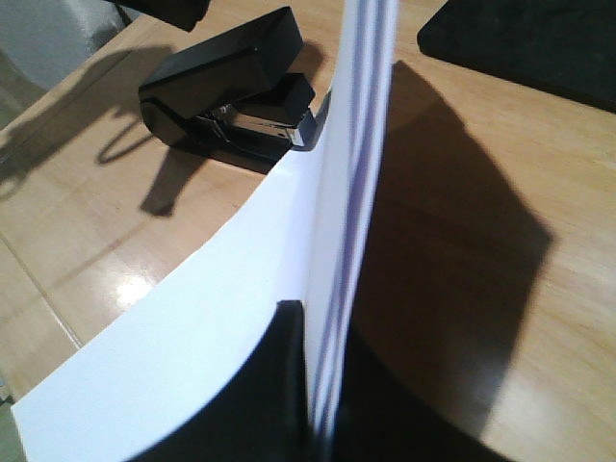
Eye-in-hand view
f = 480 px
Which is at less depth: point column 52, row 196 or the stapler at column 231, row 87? stapler at column 231, row 87
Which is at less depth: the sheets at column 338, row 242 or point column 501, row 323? sheets at column 338, row 242
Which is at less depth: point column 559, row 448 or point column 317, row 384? point column 317, row 384
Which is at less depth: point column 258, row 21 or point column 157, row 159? point column 258, row 21
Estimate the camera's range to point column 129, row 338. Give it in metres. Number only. 0.250
